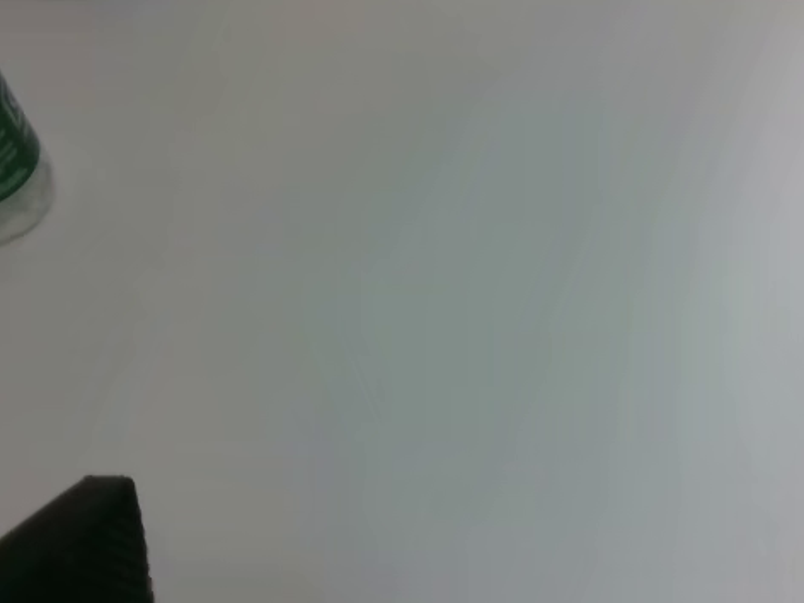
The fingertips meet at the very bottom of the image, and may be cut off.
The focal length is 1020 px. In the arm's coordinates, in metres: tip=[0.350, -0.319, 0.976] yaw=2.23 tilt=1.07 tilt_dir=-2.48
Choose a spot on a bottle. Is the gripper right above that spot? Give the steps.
Bottle: pixel (2, 164)
Where the gripper would land: below the image
Gap right in the image ≈ -0.189 m
Gap up in the image ≈ 0.235 m
Image right, in the arm's axes = (cos(yaw), sin(yaw)) = (cos(2.23), sin(2.23)) = (-0.612, 0.790)
Image up, in the arm's axes = (-sin(yaw), cos(yaw)) = (-0.790, -0.612)
Move = gap right × image right + gap up × image up = -0.189 × (-0.612, 0.790) + 0.235 × (-0.790, -0.612) = (-0.070, -0.293) m
Target = tip + move = (0.350, -0.319) + (-0.070, -0.293) = (0.280, -0.612) m
Length of the move = √((-0.070)² + (-0.293)²) = 0.301 m
Lined up (within 0.02 m)? 0.301 ≥ 0.02, so no
